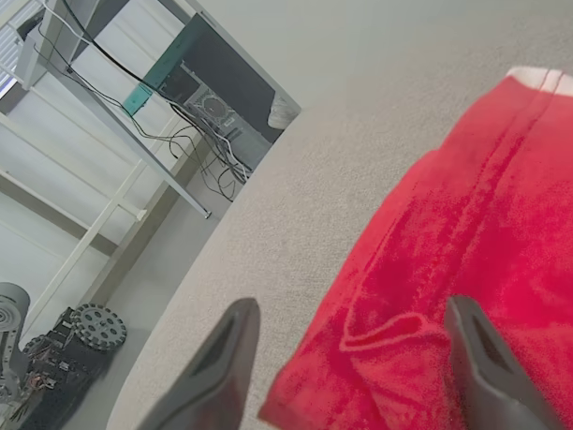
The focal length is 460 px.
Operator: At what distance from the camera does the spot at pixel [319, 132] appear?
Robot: Around 46.4 centimeters.
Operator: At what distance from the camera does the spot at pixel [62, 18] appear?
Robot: Around 116.6 centimeters.
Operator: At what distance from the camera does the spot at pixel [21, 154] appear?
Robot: Around 209.3 centimeters.
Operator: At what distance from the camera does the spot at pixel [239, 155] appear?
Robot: Around 161.2 centimeters.
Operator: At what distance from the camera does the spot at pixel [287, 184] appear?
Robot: Around 43.3 centimeters.
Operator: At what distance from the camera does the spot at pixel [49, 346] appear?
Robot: Around 158.3 centimeters.
